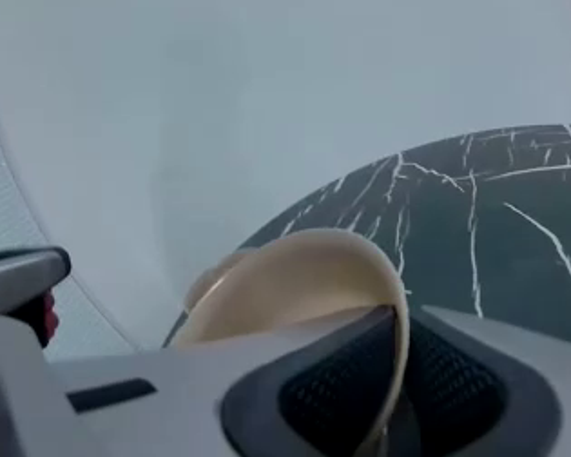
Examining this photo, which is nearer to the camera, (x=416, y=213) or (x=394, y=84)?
(x=416, y=213)

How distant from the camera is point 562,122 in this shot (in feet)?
1.761

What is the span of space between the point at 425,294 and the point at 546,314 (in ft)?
0.366

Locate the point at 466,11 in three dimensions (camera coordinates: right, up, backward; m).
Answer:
(0.457, 0.612, -0.492)

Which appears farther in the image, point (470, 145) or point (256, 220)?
point (256, 220)

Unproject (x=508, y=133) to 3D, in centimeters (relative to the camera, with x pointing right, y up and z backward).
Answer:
(42.7, 18.2, -38.9)

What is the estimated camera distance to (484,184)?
0.312m

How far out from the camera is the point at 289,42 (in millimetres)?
691

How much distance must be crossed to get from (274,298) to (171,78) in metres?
0.913

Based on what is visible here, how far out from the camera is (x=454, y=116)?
2.162 feet

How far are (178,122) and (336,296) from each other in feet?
3.042

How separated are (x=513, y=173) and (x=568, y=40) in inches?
28.60

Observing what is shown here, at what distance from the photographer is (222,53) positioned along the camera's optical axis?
0.757 metres

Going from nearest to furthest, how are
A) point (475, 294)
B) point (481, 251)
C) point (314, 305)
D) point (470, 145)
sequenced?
point (314, 305), point (475, 294), point (481, 251), point (470, 145)

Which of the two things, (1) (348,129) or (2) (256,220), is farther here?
(2) (256,220)

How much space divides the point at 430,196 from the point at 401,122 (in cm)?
46.1

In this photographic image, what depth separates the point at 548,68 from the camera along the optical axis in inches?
18.64

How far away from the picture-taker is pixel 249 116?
0.835 metres

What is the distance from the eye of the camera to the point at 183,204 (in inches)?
41.72

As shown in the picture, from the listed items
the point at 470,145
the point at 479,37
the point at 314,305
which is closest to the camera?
the point at 314,305

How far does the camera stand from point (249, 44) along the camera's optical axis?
723mm

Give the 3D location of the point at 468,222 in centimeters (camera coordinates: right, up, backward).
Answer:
(21.2, 0.1, -27.4)

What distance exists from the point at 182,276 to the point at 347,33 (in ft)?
3.719
